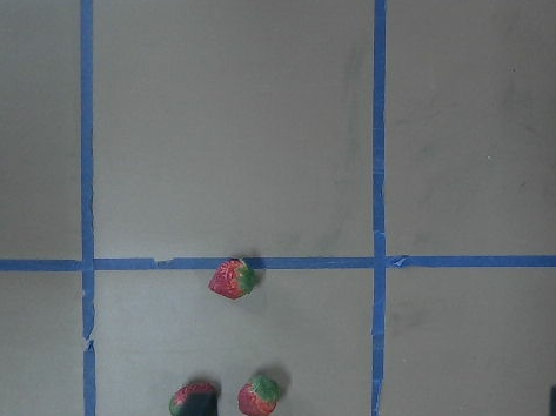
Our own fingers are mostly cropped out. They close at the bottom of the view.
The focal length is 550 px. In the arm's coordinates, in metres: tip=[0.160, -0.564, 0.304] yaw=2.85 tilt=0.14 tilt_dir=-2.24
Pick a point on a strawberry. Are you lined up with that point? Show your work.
Strawberry: pixel (234, 280)
Spot straight below the gripper: (339, 281)
Offset right in the picture: about -0.085 m
Offset up in the picture: about 0.006 m
Picture right, in the arm's axes = (cos(yaw), sin(yaw)) = (cos(2.85), sin(2.85)) = (-0.958, 0.287)
Picture up, in the arm's axes = (-sin(yaw), cos(yaw)) = (-0.287, -0.958)
Move = offset right * picture right + offset up * picture up = -0.085 * (-0.958, 0.287) + 0.006 * (-0.287, -0.958) = (0.080, -0.030) m
New position = tip + move = (0.160, -0.564) + (0.080, -0.030) = (0.240, -0.594) m
Length of the move = sqrt(0.080^2 + (-0.030)^2) = 0.085 m
Lined up (within 0.02 m)? 0.085 >= 0.02, so no
